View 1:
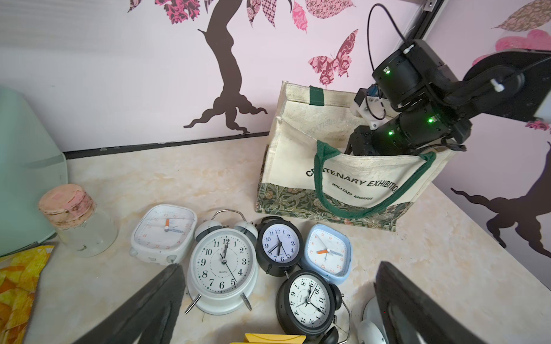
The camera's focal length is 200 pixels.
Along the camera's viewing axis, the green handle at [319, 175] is 31 centimetres out.
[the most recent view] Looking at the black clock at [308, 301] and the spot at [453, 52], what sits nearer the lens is the black clock at [308, 301].
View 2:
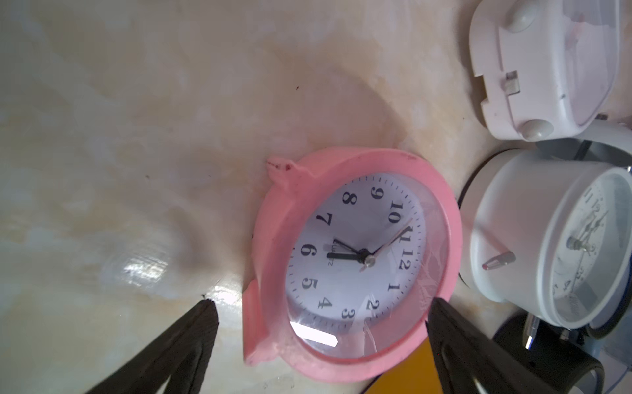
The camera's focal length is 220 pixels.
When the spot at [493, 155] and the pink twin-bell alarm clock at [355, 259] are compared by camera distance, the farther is the spot at [493, 155].
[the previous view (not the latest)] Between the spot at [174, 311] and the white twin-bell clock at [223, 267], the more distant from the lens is the white twin-bell clock at [223, 267].
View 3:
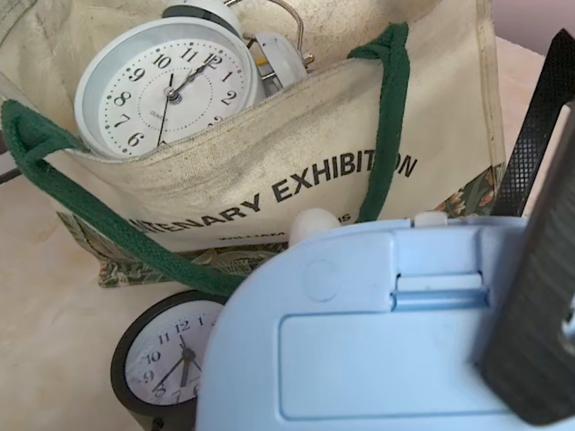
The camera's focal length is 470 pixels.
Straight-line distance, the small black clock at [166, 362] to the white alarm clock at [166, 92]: 16 centimetres.
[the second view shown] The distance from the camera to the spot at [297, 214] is 8 centimetres.
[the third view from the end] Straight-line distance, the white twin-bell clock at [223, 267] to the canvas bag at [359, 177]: 26 centimetres.
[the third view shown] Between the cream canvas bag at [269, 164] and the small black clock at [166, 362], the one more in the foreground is the cream canvas bag.
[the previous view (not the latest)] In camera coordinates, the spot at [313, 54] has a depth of 11 centimetres.
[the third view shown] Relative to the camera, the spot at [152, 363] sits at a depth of 35 centimetres.
